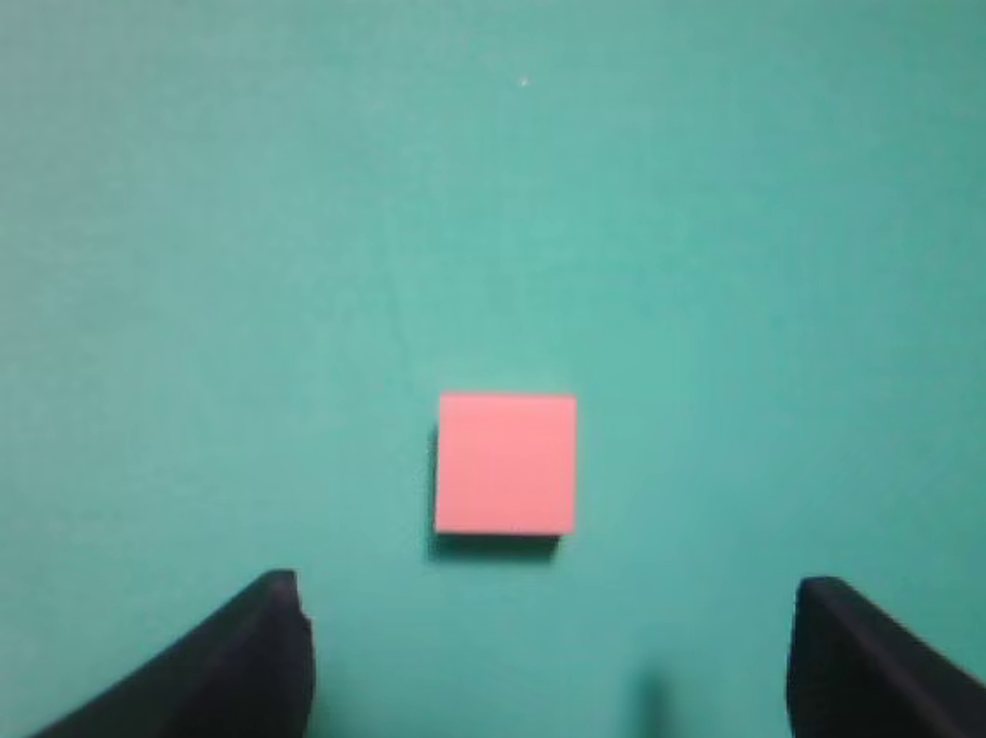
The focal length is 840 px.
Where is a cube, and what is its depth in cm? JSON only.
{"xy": [505, 471], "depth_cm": 18.1}
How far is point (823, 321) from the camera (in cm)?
22.9
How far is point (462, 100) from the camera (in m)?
0.23
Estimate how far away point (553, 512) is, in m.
0.18
